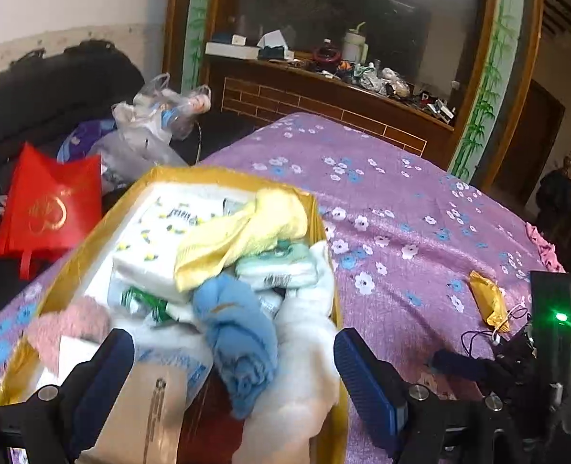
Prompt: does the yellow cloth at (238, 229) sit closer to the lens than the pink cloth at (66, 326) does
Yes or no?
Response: No

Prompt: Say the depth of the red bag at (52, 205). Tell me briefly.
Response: The depth is 50.7 centimetres.

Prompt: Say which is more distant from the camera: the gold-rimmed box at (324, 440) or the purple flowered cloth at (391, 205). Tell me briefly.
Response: The purple flowered cloth is more distant.

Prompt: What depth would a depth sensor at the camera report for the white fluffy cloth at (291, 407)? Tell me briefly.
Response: Maybe 11.4 centimetres.

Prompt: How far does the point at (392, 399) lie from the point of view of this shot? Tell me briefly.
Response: I'd estimate 7.0 centimetres.

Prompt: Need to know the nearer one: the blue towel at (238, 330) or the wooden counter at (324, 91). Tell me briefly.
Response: Pretty sure it's the blue towel.

